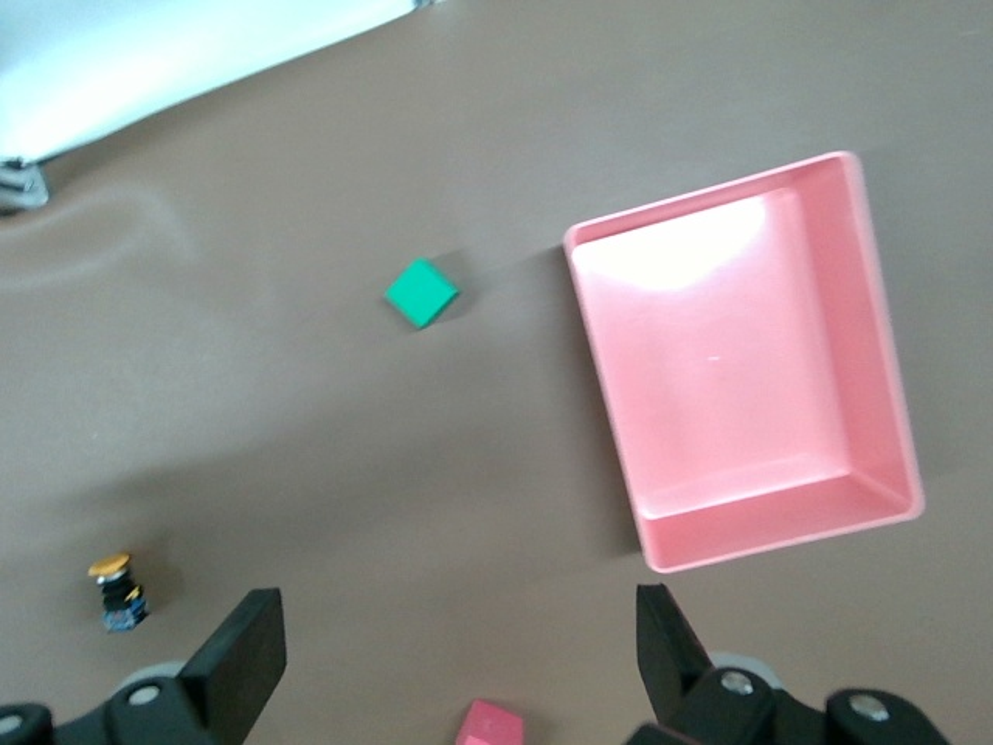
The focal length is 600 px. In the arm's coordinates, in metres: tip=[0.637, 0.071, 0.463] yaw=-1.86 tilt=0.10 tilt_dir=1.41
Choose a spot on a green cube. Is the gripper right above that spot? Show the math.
Green cube: at (422, 291)
Going straight down, the gripper lands at: (529, 374)
Gap right in the image ≈ -0.099 m
Gap up in the image ≈ 0.087 m
Image right, in the arm's axes = (cos(yaw), sin(yaw)) = (cos(-1.86), sin(-1.86)) = (-0.285, -0.958)
Image up, in the arm's axes = (-sin(yaw), cos(yaw)) = (0.958, -0.285)
Move = gap right × image right + gap up × image up = -0.099 × (-0.285, -0.958) + 0.087 × (0.958, -0.285) = (0.112, 0.070) m
New position = tip + move = (0.637, 0.071) + (0.112, 0.070) = (0.749, 0.141) m
Distance to move = √(0.112² + 0.070²) = 0.132 m
Lined up (within 0.02 m)? 0.132 ≥ 0.02, so no
